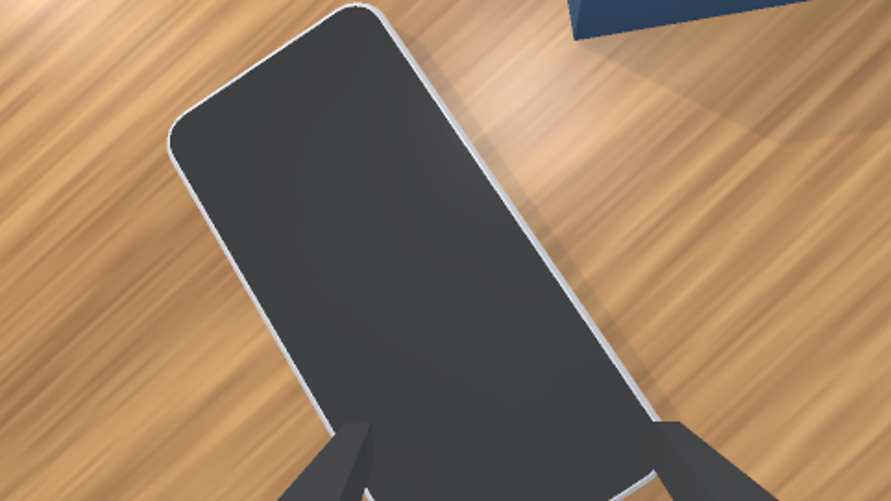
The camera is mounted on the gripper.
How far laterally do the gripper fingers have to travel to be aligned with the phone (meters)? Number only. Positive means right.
-0.024
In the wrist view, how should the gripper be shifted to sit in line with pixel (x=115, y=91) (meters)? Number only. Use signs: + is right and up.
[-0.120, 0.087]
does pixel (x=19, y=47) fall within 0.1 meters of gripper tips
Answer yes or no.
no
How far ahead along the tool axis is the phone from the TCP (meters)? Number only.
0.026
